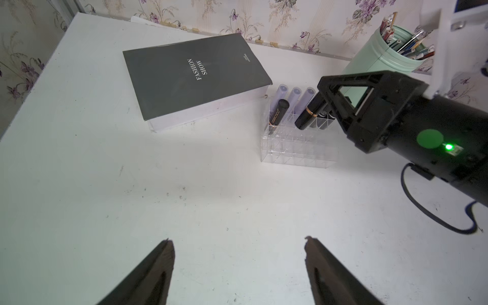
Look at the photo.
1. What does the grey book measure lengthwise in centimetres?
26.7 centimeters
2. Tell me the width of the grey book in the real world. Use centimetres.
17.5 centimeters
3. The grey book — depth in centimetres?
34.5 centimeters
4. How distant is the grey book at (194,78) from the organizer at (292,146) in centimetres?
24.3 centimeters
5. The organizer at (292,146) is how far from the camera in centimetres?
36.9 centimeters
